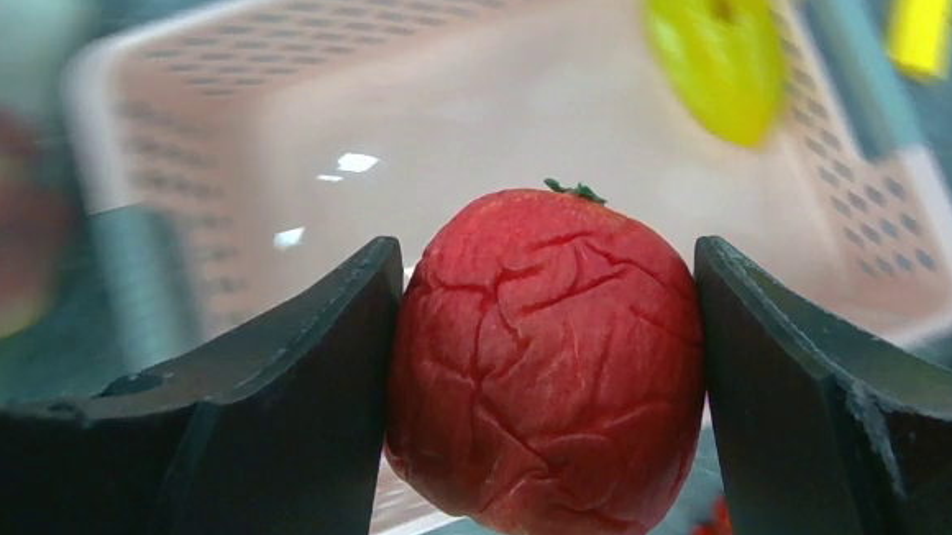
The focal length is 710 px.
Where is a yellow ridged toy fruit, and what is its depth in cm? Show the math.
Position in the image: (713, 32)
Opposite edges: (662, 65), (775, 25)
Apparent size = √((775 - 662)² + (65 - 25)²) = 120 px
True size ≈ 5.2 cm
Depth = focal length · true size / apparent size = 710 · 5.2 / 120 = 30.8 cm
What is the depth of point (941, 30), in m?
0.359
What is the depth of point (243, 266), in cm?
32.1
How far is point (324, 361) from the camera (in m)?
0.093
